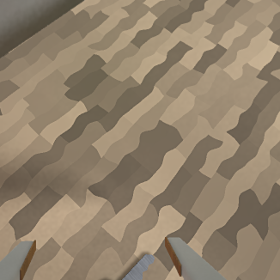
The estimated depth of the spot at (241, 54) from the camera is 28.6 centimeters.
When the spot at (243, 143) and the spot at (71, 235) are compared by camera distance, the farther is the spot at (243, 143).
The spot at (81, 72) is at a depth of 24.9 centimeters.
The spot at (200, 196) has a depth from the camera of 21.9 centimeters.
